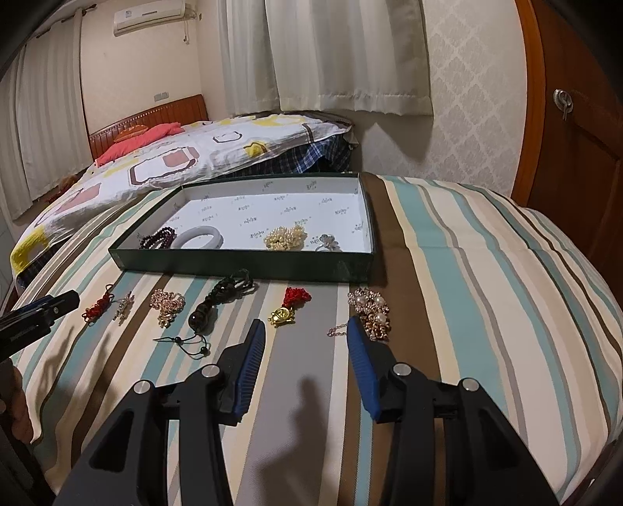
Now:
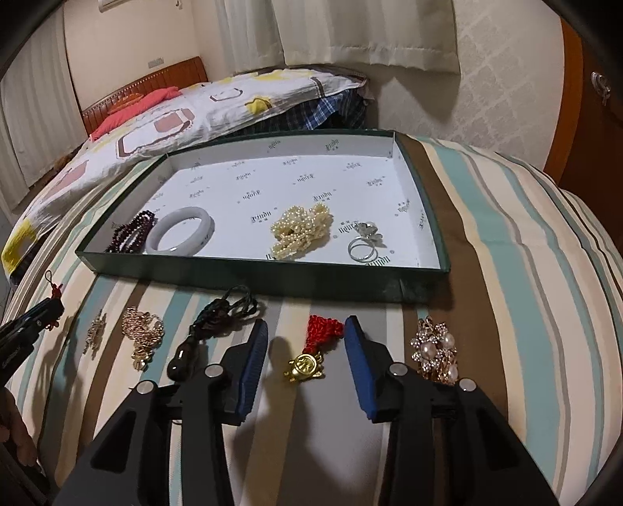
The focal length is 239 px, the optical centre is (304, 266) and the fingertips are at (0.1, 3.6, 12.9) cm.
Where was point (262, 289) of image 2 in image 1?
[257, 275]
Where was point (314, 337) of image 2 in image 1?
[288, 298]
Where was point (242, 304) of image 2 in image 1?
[243, 281]
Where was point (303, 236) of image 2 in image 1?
[285, 243]
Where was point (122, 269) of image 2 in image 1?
[150, 264]
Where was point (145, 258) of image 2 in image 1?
[173, 253]
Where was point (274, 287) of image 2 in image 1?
[265, 274]
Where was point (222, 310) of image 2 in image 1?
[230, 283]
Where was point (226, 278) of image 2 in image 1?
[233, 266]
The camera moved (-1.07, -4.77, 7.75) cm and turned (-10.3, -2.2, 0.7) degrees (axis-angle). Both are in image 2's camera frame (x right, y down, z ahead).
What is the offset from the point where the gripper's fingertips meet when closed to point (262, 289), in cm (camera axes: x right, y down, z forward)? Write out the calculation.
Match in image 1: (257, 275)
Lens distortion: small
Without the rotation = (257, 275) rotated by (10.3, 2.2, -0.7) degrees = (266, 232)
Disparity in y = 232 − 289 = -57 px
Pixels from centre = 232 − 266 = -34 px
Depth = (focal length × move down − pixels from centre × move ahead) ÷ disparity = (239 × (-4.77) − (-34) × 7.75) ÷ (-57) = (-1140.03 − (-263.5)) ÷ (-57) = -876.53 ÷ (-57) = 15.4 cm
Right of the camera = (x − centre x) × depth ÷ focal length = (262 − 304) × 15.4 ÷ 239 = -2.7 cm
Down from the camera = (y − centre y) × depth ÷ focal length = (289 − 266) × 15.4 ÷ 239 = 1.5 cm
Offset = (right, down, depth) − fingertips = (-2.7, 1.5, 15.4) − (0.1, 3.6, 12.9) = (-2.8, -2.1, 2.5) cm
If I closed now, would that point be between the fingertips? no
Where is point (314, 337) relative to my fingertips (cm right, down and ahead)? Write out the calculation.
Match in image 1: (288, 298)
Lens distortion: small
Without the rotation = (288, 298) rotated by (10.3, 2.2, -0.7) degrees = (297, 255)
Disparity in y = 255 − 337 = -82 px
Pixels from centre = 255 − 266 = -11 px
Depth = (focal length × move down − pixels from centre × move ahead) ÷ disparity = (239 × (-4.77) − (-11) × 7.75) ÷ (-82) = (-1140.03 − (-85.25)) ÷ (-82) = -1054.78 ÷ (-82) = 12.9 cm
Right of the camera = (x − centre x) × depth ÷ focal length = (314 − 304) × 12.9 ÷ 239 = 0.5 cm
Down from the camera = (y − centre y) × depth ÷ focal length = (337 − 266) × 12.9 ÷ 239 = 3.8 cm
Offset = (right, down, depth) − fingertips = (0.5, 3.8, 12.9) − (0.1, 3.6, 12.9) = (0.4, 0.2, 0.0) cm
If I closed now, would that point be between the fingertips? yes
